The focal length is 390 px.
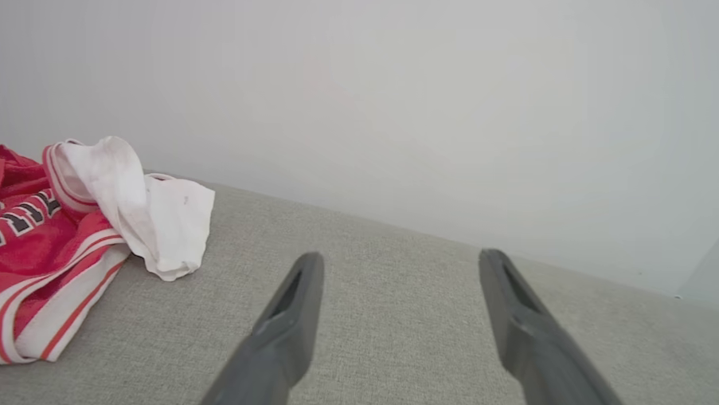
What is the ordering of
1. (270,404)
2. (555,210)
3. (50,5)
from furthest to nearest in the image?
(555,210) → (50,5) → (270,404)

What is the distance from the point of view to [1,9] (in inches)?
19.61

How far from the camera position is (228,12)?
49.6 cm

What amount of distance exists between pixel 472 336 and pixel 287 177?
383 millimetres

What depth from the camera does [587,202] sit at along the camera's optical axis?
621 mm

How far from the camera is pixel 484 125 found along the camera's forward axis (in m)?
0.561

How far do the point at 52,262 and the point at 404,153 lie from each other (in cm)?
42.1

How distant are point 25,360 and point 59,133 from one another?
0.448 meters

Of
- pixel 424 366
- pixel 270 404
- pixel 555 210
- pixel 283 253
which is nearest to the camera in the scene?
pixel 270 404

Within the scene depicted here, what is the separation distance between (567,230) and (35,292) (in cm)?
68.3

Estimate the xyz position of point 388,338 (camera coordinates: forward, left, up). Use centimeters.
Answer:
(28.7, -2.2, -10.1)

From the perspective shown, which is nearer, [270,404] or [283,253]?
[270,404]

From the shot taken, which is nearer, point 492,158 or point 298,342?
point 298,342

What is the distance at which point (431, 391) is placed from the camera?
0.252m

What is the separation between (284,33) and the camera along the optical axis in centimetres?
50.7

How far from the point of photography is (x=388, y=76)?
0.530m

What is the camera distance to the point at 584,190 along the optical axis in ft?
2.007

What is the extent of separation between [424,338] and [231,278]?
0.518 feet

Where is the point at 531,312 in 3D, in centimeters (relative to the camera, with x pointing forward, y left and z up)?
(7.3, -3.3, -2.1)

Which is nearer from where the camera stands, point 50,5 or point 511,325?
point 511,325

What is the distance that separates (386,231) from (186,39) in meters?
0.352

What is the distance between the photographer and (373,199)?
613 mm

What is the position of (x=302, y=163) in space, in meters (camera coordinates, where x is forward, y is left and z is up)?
(0.586, 0.082, 0.058)
